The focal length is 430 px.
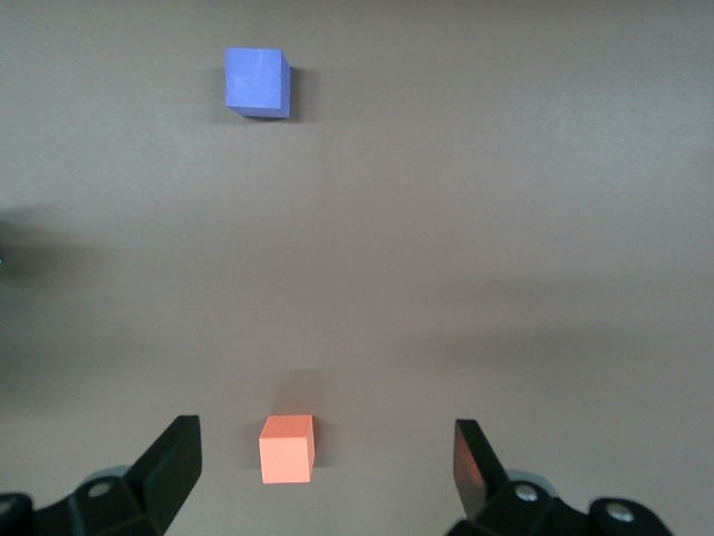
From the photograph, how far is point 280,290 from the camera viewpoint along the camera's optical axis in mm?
560

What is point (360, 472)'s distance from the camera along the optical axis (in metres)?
0.610

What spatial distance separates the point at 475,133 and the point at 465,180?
0.057 meters

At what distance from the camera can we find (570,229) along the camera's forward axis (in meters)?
0.547

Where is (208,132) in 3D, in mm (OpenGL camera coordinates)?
(-184, 167, -522)

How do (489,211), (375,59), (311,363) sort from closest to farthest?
1. (375,59)
2. (489,211)
3. (311,363)

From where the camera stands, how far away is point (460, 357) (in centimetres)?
57.9

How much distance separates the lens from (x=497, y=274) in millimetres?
557

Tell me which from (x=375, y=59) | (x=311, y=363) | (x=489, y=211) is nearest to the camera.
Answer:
(x=375, y=59)

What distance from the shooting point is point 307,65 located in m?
0.509

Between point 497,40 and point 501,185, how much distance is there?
16.9 centimetres

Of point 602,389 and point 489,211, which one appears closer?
point 489,211

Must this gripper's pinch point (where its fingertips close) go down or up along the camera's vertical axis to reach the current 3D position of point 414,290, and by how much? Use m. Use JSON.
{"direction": "up", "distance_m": 0.032}

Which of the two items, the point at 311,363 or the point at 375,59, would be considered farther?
the point at 311,363

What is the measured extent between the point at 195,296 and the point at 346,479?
0.332m

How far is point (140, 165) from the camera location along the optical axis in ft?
1.735

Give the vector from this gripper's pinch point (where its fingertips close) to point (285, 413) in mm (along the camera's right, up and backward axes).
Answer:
(-92, -138, -429)

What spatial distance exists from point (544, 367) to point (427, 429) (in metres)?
0.180

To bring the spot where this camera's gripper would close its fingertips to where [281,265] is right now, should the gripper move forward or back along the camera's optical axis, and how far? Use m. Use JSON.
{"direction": "forward", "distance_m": 0.390}

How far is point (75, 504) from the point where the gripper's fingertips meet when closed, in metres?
0.085

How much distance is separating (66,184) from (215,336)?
264 millimetres

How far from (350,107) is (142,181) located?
27.3 centimetres

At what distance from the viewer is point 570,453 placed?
1.988 ft

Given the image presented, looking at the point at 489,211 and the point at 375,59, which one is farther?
the point at 489,211

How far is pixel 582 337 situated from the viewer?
57.4 cm

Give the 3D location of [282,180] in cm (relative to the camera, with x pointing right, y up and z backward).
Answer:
(-9.5, 11.0, -53.4)

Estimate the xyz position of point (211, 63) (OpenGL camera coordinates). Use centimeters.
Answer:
(-17.6, 24.4, -50.7)
